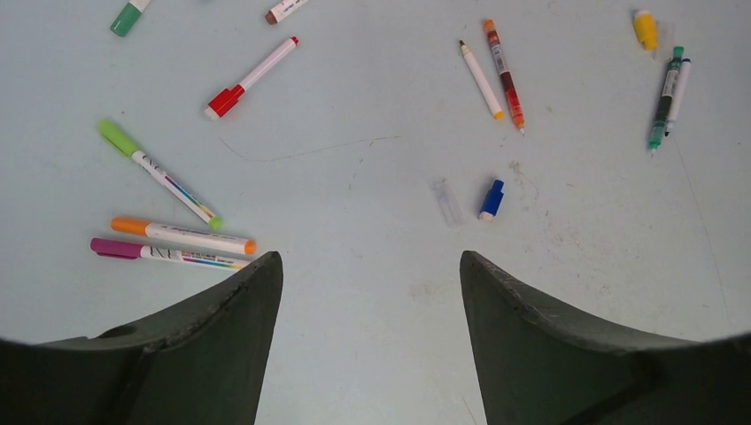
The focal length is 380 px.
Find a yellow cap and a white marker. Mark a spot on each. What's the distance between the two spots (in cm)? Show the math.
Yellow cap: at (645, 27), depth ≈ 38.3 cm
White marker: at (489, 95), depth ≈ 36.4 cm
Offset in the image plane ≈ 18.2 cm
Depth offset = 38.3 - 36.4 = 1.9 cm
Straight-line distance = sqrt(offset in the image plane^2 + depth offset^2) = sqrt(18.2^2 + 1.9^2) = 18.3 cm
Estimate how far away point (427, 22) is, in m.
0.380
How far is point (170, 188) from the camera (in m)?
0.331
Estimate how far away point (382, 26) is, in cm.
37.7
